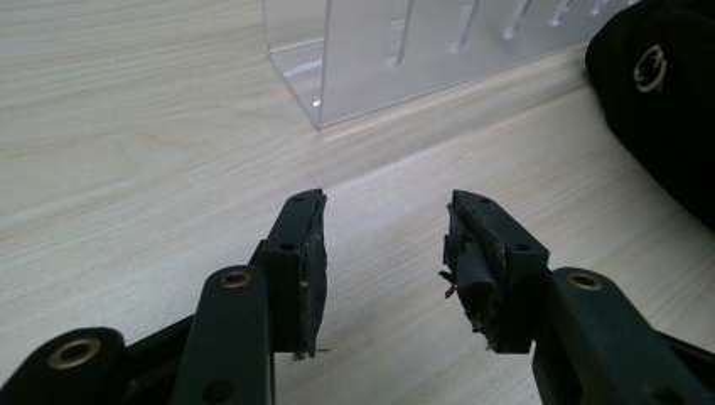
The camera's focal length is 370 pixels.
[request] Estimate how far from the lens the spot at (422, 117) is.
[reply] 199 millimetres
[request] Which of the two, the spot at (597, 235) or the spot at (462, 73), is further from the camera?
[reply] the spot at (462, 73)
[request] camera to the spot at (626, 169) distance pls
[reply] 200 millimetres
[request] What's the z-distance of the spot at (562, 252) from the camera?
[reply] 165 millimetres
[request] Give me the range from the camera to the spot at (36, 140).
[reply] 159 millimetres
